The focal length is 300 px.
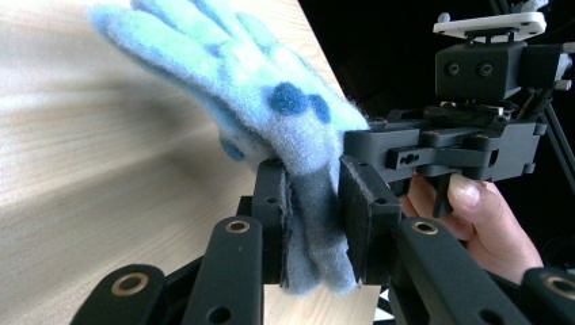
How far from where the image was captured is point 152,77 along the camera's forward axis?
0.154 meters

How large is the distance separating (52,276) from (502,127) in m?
0.204

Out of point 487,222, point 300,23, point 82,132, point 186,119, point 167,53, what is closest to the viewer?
point 167,53

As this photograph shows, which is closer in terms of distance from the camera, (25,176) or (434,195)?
(25,176)

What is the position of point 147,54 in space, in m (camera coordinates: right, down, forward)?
(-0.037, -0.029, 0.077)

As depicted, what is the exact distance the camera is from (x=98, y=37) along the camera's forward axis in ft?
0.449

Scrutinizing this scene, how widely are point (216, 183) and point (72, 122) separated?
72 millimetres

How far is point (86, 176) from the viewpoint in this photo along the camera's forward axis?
111 millimetres

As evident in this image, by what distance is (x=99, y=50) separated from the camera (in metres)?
0.135

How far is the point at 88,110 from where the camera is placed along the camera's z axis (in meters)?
0.121

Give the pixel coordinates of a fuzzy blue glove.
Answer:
[271, 102]

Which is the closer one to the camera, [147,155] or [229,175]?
[147,155]

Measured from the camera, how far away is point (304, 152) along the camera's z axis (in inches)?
3.28

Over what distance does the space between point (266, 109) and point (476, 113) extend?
161 millimetres

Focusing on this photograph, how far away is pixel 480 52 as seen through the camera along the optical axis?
0.589 feet

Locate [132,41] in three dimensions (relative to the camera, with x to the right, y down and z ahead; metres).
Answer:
(-0.041, -0.032, 0.076)

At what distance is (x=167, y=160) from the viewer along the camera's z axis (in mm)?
143

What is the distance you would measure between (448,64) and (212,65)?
17.8 centimetres
